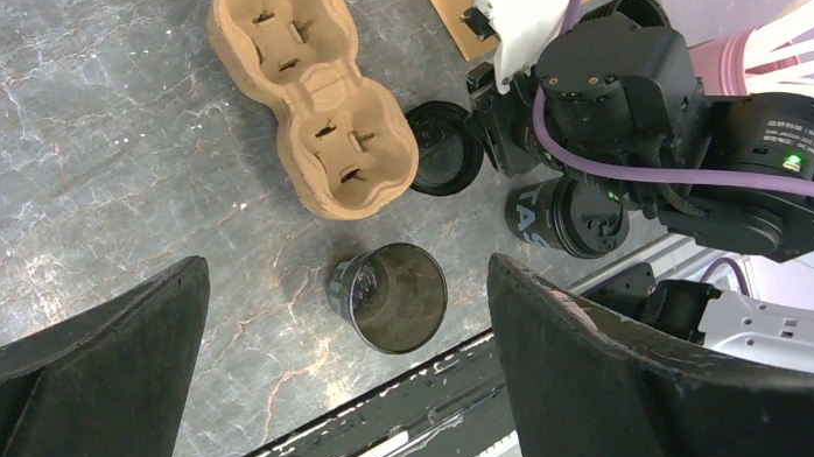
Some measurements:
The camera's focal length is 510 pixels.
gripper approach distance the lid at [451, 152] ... 28.5 cm
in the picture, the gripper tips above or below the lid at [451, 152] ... below
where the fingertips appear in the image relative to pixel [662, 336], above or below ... above
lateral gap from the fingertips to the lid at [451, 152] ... right: 10.5 cm
